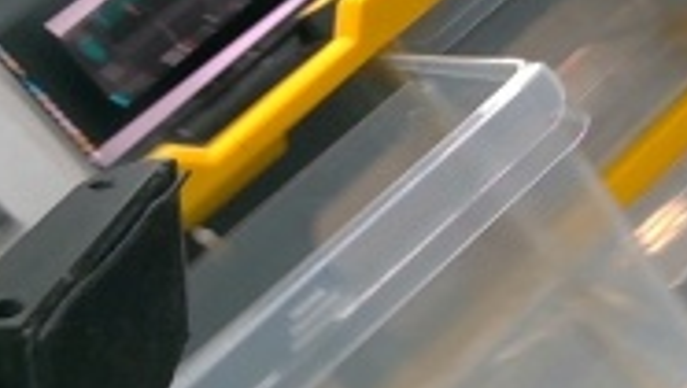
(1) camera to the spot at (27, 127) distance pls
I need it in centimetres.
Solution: 110.8 centimetres
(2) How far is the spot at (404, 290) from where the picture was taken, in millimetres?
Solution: 137 millimetres
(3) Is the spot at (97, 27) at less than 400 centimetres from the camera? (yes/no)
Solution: yes
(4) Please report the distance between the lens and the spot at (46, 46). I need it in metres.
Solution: 1.782 metres
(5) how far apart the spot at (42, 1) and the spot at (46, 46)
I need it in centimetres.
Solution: 9.6 centimetres
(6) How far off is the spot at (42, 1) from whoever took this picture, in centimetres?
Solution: 175.8 centimetres
